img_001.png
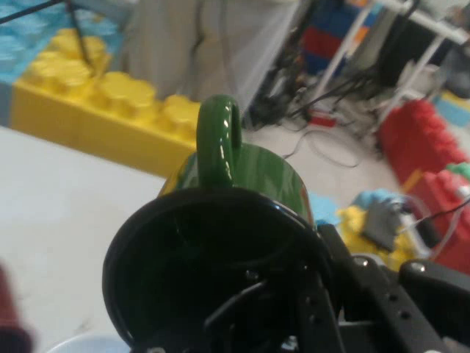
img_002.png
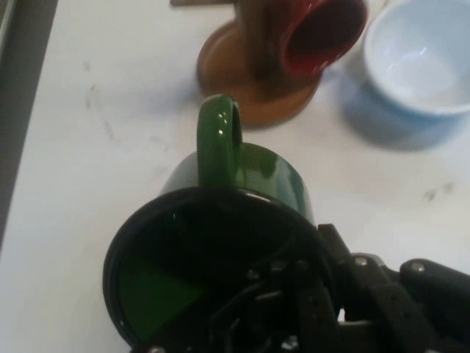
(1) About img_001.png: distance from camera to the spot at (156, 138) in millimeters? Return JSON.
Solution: {"value_mm": 1034}
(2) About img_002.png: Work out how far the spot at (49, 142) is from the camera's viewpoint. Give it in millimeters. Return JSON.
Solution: {"value_mm": 533}
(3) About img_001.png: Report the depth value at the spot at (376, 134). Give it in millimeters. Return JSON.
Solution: {"value_mm": 2954}
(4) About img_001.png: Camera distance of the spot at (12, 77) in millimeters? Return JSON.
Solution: {"value_mm": 961}
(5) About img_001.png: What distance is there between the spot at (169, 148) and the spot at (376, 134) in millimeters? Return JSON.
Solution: {"value_mm": 2199}
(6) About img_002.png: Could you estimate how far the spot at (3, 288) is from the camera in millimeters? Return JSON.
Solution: {"value_mm": 476}
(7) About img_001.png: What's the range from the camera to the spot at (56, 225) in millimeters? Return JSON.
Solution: {"value_mm": 615}
